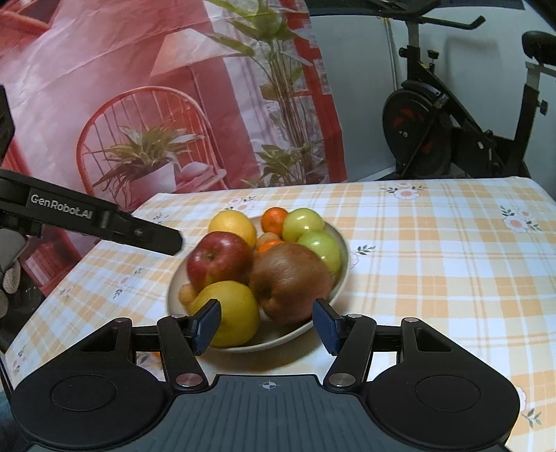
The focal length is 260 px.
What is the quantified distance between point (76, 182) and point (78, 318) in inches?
17.84

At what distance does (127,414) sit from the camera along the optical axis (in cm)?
4.0

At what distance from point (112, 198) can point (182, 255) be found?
450 mm

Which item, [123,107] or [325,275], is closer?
[325,275]

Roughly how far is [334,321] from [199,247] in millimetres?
181

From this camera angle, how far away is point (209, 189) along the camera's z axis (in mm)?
794

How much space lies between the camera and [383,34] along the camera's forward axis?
102.3 centimetres

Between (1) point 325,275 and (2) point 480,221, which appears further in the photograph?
(2) point 480,221

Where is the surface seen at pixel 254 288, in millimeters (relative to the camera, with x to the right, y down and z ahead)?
(-9, 34, 198)

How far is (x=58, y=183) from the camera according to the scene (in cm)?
54.1

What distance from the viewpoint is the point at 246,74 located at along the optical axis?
688mm

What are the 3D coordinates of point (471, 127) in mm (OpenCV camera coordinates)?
(686, -388, 597)

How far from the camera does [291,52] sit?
0.716 m

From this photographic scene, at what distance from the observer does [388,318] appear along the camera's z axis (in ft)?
0.631

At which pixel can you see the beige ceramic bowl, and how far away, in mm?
[342, 274], 220 mm

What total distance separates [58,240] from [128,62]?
54.5 cm

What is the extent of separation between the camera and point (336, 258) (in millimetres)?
225

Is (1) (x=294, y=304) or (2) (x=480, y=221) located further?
(2) (x=480, y=221)
